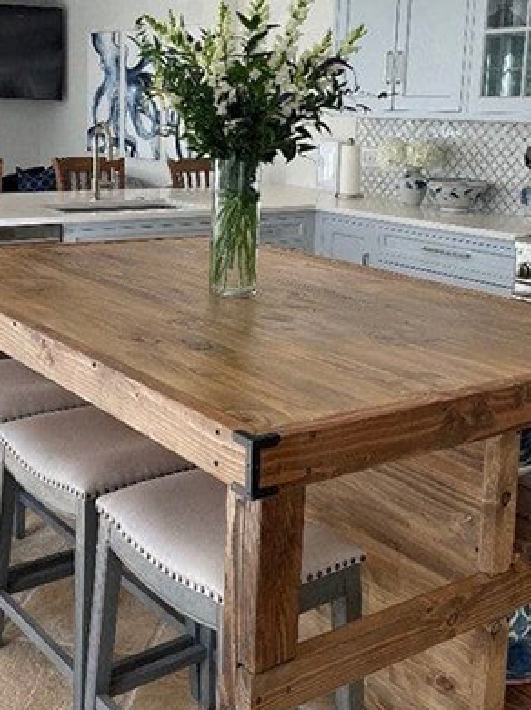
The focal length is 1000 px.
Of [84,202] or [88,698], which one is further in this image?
[84,202]

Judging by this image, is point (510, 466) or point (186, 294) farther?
point (186, 294)

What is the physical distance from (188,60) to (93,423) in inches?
33.8

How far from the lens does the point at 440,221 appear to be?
4.46 m

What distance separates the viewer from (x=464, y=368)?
174cm

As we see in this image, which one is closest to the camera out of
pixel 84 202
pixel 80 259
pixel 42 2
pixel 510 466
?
pixel 510 466

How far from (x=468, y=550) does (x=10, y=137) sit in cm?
926

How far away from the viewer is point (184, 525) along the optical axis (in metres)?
1.84

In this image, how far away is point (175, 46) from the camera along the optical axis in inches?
83.1

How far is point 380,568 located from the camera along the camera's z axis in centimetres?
209

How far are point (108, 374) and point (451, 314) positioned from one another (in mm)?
861

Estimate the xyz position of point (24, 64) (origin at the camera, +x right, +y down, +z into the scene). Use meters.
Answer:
(-2.33, -2.81, 9.64)

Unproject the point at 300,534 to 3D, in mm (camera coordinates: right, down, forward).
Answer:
(54, 273, 1529)

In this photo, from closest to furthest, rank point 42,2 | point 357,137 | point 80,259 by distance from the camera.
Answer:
point 80,259
point 357,137
point 42,2

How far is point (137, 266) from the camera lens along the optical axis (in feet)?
8.90

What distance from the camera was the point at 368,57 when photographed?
5.04m

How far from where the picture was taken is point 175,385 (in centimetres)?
161

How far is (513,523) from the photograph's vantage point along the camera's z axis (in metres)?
1.81

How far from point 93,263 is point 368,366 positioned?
1232mm

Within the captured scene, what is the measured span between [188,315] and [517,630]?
100cm

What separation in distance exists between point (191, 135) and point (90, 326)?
479mm

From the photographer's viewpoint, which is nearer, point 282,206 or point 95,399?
point 95,399

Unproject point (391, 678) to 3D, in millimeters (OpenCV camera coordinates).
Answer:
(268, 683, 2129)
